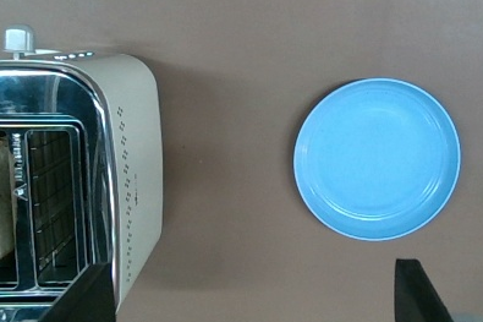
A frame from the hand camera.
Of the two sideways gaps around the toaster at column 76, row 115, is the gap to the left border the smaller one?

Yes.

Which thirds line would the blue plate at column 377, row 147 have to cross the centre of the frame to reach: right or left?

Left.

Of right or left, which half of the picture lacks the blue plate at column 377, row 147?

Left.

